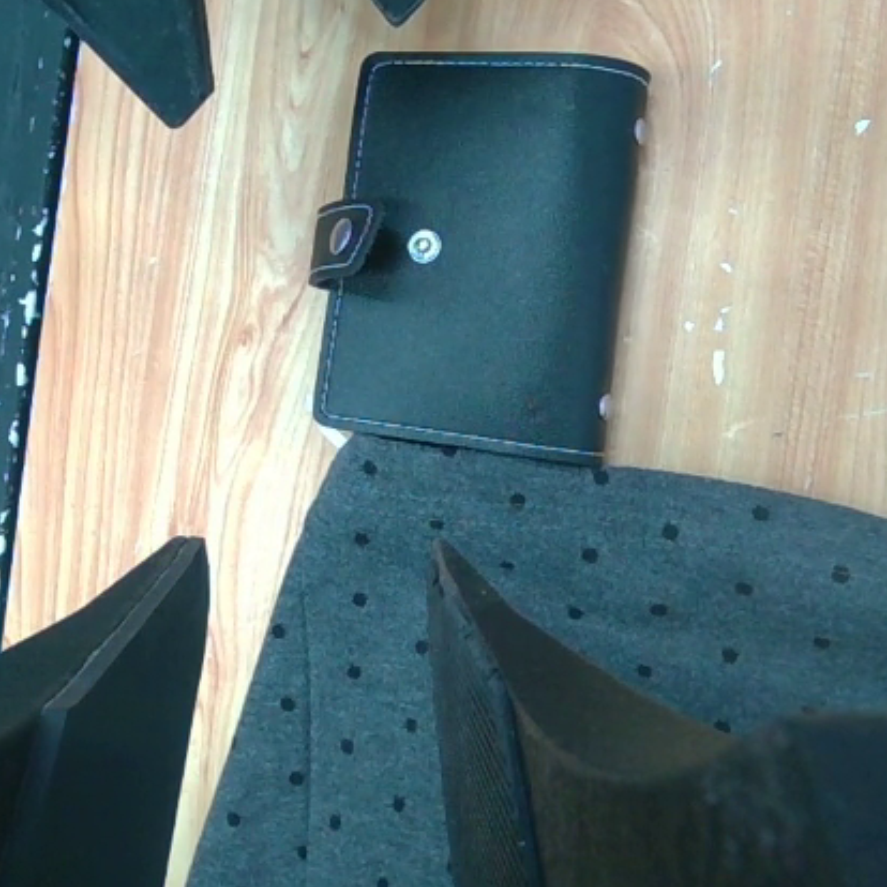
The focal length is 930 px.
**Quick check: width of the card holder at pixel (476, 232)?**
0.082 metres.

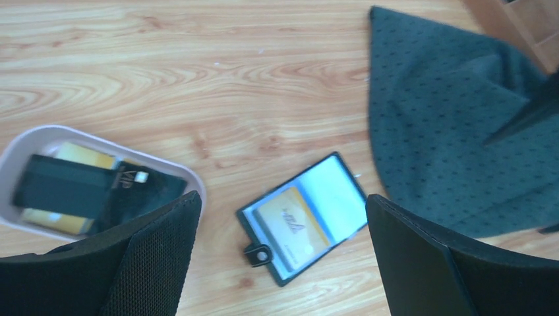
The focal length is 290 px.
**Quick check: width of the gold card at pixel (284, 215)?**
0.056 metres.

